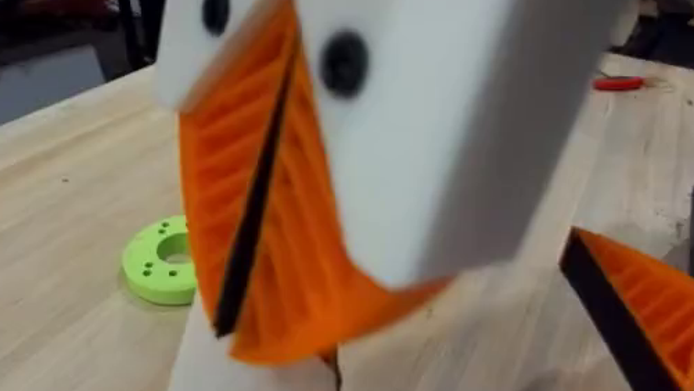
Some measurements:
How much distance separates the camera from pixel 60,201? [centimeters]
46.6 centimeters.
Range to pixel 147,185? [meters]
0.496 meters.
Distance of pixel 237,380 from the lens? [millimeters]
130 millimeters.
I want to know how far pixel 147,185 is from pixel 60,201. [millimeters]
79 millimeters.
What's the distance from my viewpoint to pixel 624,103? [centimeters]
72.0 centimeters.
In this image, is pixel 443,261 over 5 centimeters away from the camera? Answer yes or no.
Yes.
